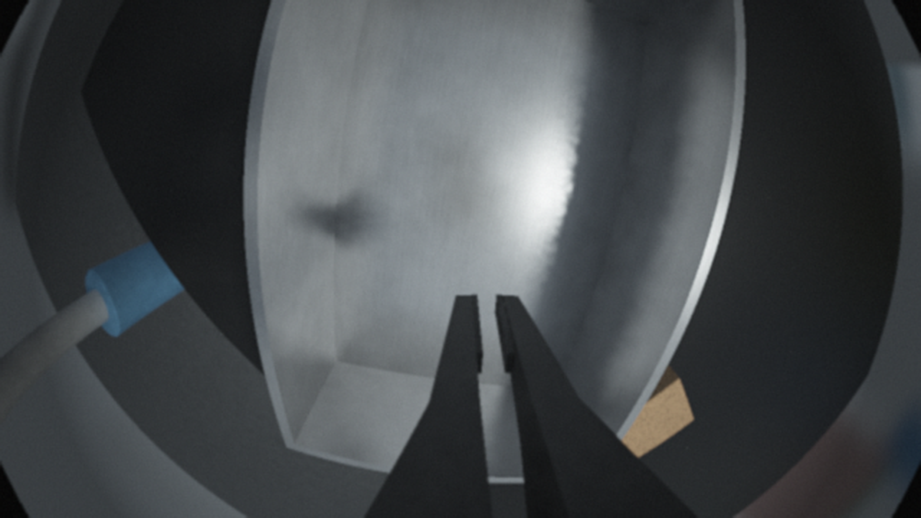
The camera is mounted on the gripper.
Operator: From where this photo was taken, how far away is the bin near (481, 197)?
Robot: 17.9 centimeters
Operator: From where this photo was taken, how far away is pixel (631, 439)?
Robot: 19.1 centimeters
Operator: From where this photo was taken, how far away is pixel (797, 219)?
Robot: 18.2 centimeters
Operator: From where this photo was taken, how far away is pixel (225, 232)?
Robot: 18.7 centimeters
